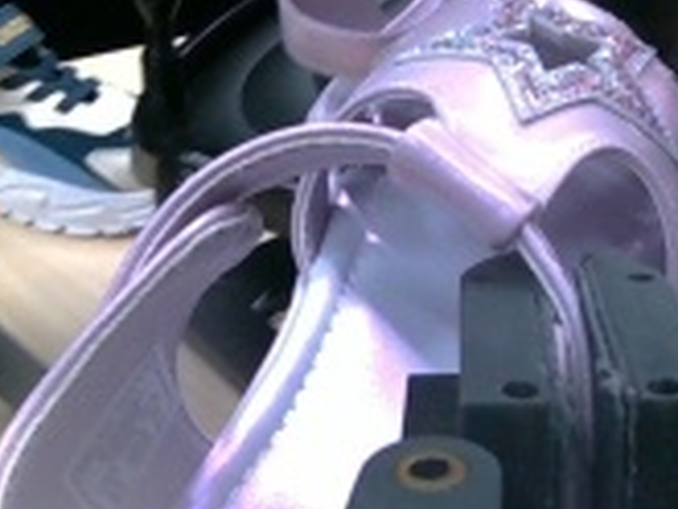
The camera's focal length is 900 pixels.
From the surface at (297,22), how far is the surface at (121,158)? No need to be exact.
~215 millimetres
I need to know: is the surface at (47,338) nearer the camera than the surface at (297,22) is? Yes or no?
No
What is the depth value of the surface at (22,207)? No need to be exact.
~474 millimetres
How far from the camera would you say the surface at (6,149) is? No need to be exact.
~466 millimetres
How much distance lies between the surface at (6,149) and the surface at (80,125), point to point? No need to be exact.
~37 millimetres
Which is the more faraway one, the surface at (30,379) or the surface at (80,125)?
The surface at (80,125)
